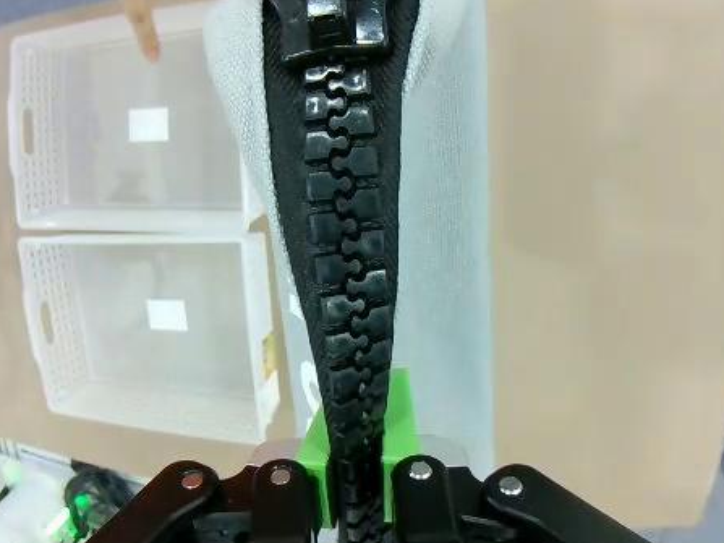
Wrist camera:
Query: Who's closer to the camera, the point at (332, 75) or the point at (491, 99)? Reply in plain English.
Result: Looks like the point at (332, 75).
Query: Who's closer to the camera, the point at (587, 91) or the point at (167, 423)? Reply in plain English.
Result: Looks like the point at (587, 91).
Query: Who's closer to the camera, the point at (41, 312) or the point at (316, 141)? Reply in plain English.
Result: Looks like the point at (316, 141).
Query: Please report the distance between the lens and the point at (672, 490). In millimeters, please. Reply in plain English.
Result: That's 557 millimeters.
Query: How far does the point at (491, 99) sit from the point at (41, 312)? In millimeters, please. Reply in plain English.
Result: Around 539 millimeters, point to point.
